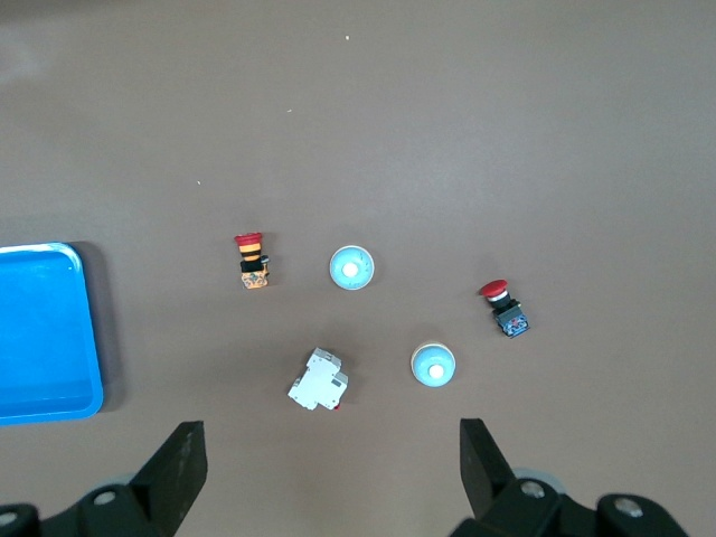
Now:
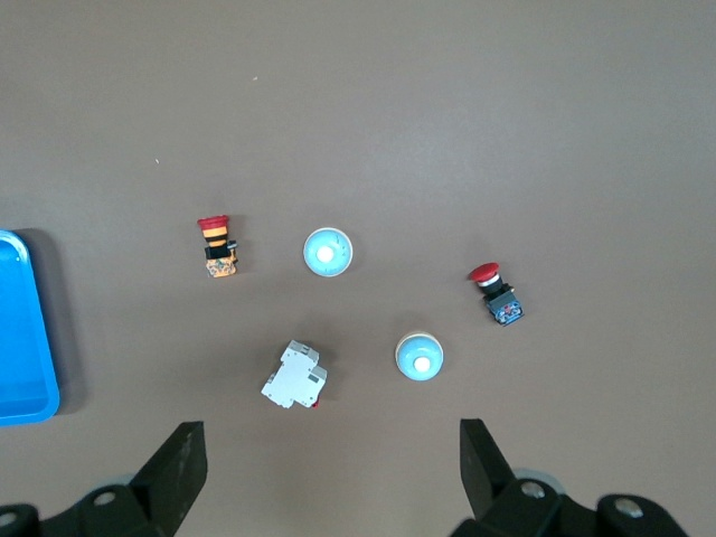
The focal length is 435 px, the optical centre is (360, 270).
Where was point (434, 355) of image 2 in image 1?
[447, 363]
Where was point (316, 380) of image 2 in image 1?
[338, 385]
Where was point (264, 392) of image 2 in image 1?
[291, 394]
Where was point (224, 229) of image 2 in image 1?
[258, 245]
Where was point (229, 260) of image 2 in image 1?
[262, 273]
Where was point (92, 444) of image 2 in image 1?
[129, 440]
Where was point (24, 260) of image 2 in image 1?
[76, 269]
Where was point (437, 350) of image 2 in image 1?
[450, 359]
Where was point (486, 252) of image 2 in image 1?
[495, 269]
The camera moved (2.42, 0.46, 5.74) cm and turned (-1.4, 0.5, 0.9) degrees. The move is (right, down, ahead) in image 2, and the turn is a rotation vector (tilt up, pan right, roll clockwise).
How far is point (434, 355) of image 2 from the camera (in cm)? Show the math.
Match in image 1: (447, 363)
Lens distortion: small
Corrected for the turn = (447, 363) rotated by (1.4, -0.5, -0.9) degrees = (444, 350)
Shift in x = 444 − 434 = 10 px
Pixels from centre = 444 − 360 = 84 px
Depth = (focal length × move right − pixels from centre × move ahead) ÷ shift = (435 × 2.42 − 84 × 5.74) ÷ 10 = (1052.7 − 482.16) ÷ 10 = 570.54 ÷ 10 = 57.1 cm
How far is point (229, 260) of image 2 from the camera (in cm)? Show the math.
Match in image 1: (262, 273)
Lens distortion: small
Corrected for the turn = (262, 273) rotated by (1.4, -0.5, -0.9) degrees = (258, 264)
Shift in x = 258 − 229 = 29 px
Pixels from centre = 258 − 360 = -102 px
Depth = (focal length × move right − pixels from centre × move ahead) ÷ shift = (435 × 2.42 − (-102) × 5.74) ÷ 29 = (1052.7 − (-585.48)) ÷ 29 = 1638.18 ÷ 29 = 56.5 cm
